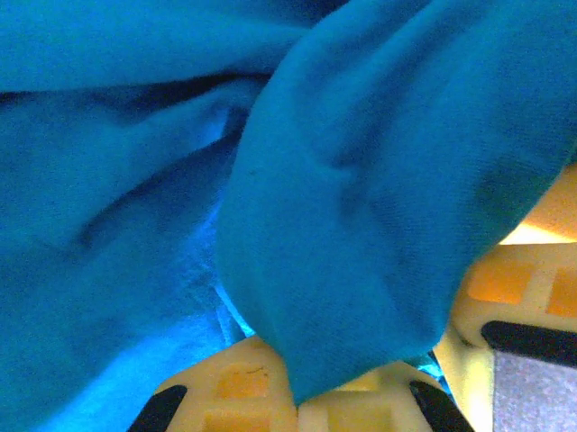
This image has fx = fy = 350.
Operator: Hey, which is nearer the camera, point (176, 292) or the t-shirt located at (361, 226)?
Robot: Should be the t-shirt located at (361, 226).
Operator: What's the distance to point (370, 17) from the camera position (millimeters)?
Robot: Somewhere near 84 mm.
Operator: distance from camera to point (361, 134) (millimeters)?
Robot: I'd estimate 77 mm.
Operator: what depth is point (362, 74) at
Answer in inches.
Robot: I'd say 3.1 in.
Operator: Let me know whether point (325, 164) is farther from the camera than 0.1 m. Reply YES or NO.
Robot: NO
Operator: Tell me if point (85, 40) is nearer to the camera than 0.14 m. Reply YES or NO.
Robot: YES
